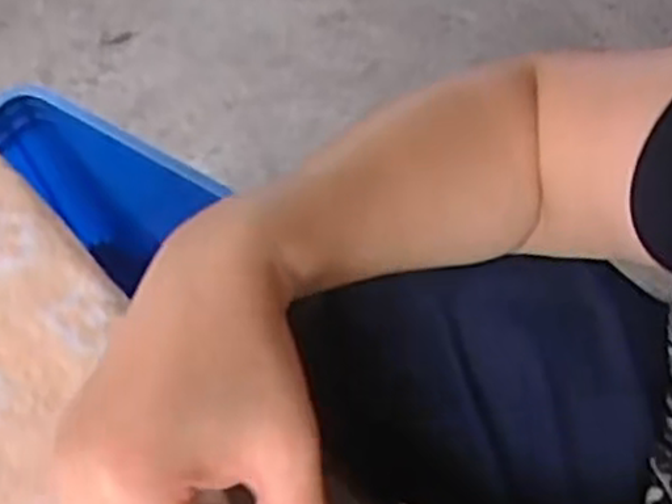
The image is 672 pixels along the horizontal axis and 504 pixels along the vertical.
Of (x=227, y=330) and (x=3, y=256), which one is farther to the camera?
(x=3, y=256)

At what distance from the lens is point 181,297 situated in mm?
280

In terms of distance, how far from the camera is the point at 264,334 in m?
0.28

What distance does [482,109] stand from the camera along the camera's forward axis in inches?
15.76

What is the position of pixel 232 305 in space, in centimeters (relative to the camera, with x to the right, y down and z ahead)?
(-3.0, 1.6, 27.9)

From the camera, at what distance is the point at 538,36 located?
5.514ft

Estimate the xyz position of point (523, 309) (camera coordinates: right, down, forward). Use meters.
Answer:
(0.095, 0.029, 0.460)

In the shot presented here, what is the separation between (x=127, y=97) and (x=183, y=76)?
0.294 feet

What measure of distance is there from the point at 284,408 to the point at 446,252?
0.485 feet

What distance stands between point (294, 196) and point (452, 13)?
135.1 cm

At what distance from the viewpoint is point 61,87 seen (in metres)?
1.45

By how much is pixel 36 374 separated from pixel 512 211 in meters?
0.21

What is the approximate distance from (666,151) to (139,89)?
3.934 ft

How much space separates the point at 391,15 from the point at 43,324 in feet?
4.41

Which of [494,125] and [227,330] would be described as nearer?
[227,330]

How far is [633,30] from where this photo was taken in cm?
173.2

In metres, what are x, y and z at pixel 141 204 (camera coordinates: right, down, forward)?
(-0.217, -0.052, 1.059)

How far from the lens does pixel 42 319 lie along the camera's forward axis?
14.65 inches

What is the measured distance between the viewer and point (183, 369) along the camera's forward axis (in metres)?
0.27

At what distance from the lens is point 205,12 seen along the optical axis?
1.50m
